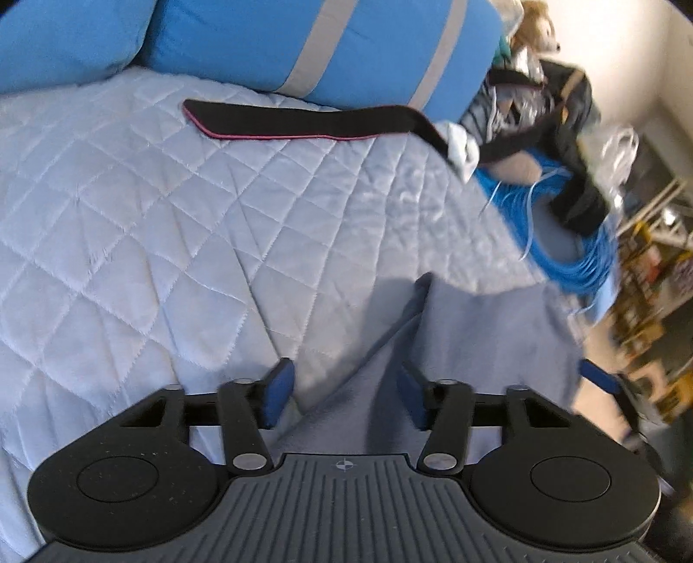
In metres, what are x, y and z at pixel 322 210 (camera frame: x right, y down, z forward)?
(-0.019, -0.073, 0.281)

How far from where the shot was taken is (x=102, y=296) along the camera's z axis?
13.0cm

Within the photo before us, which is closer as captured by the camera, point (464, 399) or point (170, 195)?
point (464, 399)

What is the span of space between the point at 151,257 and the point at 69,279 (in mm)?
51

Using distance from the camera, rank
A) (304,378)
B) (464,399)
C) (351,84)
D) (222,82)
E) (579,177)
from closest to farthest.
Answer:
1. (464,399)
2. (304,378)
3. (222,82)
4. (351,84)
5. (579,177)

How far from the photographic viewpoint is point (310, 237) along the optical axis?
9.98 inches

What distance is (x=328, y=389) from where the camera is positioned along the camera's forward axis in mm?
191

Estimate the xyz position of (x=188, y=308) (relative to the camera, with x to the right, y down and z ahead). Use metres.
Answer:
(-0.084, 0.008, 0.160)

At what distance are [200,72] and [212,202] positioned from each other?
19.1cm

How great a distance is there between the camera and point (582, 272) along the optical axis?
1.803 ft

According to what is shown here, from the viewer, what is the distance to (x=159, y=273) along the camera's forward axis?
0.514ft

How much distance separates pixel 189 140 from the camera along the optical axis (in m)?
0.22

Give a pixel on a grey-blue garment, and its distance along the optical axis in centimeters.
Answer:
[477,329], 25.4 centimeters

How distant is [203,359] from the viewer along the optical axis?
0.15 metres

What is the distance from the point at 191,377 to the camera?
0.14 metres

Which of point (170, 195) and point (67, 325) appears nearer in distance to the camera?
point (67, 325)

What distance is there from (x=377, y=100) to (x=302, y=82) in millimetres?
129

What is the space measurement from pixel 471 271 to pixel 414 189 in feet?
0.42
